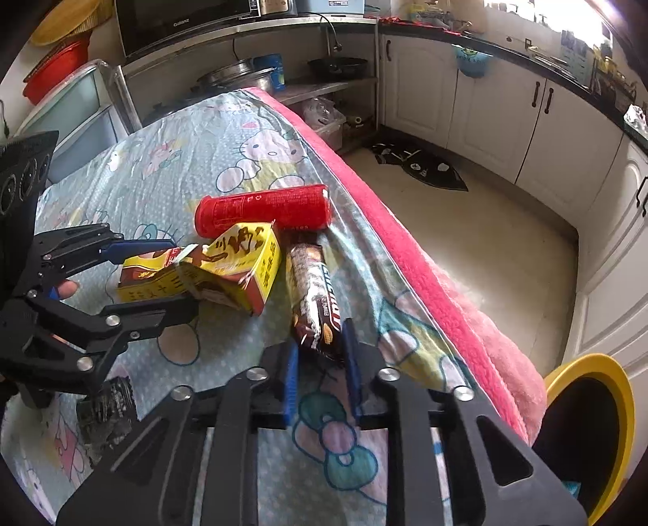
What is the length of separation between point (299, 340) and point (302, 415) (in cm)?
3.7

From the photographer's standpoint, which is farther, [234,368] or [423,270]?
[423,270]

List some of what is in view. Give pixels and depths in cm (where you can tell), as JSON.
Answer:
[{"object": "brown wrapper", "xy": [314, 300], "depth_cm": 12.0}, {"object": "yellow bin", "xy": [600, 437]}, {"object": "dark crumpled wrapper", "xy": [105, 409]}, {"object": "tube", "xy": [263, 211], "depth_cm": 14.9}, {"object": "bag", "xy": [239, 263], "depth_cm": 12.2}]

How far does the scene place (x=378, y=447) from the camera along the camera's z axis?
0.287 feet

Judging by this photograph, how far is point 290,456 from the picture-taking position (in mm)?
89

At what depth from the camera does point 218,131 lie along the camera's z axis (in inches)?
11.26

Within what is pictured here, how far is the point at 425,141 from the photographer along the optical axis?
1175mm

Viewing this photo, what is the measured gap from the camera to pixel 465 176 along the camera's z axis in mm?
1106

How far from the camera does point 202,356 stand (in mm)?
121

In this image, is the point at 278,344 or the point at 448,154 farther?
the point at 448,154

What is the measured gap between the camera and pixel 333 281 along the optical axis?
14.2 centimetres

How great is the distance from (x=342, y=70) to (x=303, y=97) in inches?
11.96

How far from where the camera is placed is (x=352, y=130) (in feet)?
3.78

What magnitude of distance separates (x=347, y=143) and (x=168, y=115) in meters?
0.94

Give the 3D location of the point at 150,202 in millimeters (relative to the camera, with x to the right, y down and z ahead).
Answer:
(-180, -67, 210)

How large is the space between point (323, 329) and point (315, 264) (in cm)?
3.9

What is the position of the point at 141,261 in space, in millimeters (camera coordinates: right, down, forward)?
(-120, -3, 134)

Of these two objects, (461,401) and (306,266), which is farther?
(306,266)
